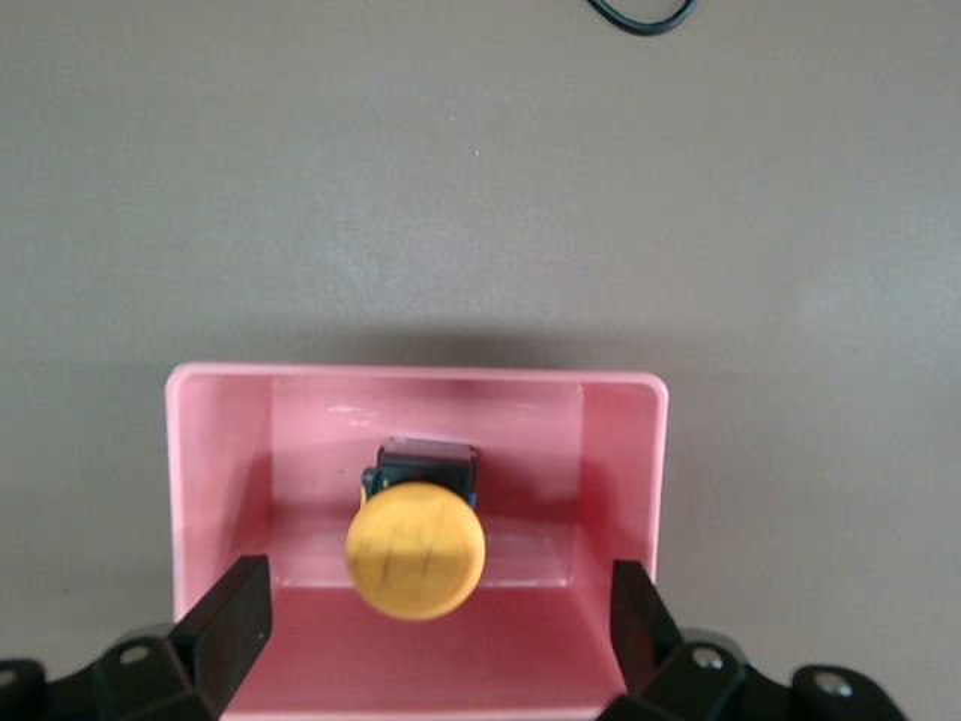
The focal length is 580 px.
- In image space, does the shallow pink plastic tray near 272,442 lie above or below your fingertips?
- The shallow pink plastic tray near 272,442 appears above the fingertips in the photo.
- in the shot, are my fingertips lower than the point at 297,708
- No.
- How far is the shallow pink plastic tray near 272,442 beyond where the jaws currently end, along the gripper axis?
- Around 0.072 m to go.
